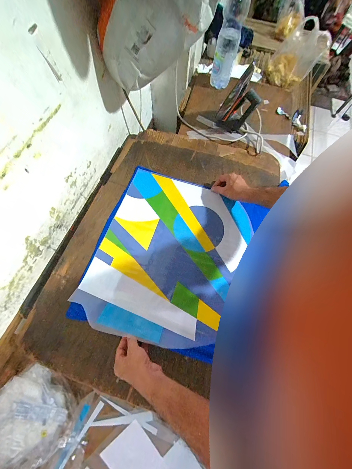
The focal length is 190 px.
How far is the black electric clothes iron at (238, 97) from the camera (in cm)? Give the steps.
Opposite edges: (254, 68), (215, 123)
Actual span across the view ≈ 24.3 cm
Apparent span = √((254 − 215)² + (123 − 68)²) = 67 px
Depth = focal length × actual span ÷ apparent span = 190 × 24.3 ÷ 67 = 68.9 cm
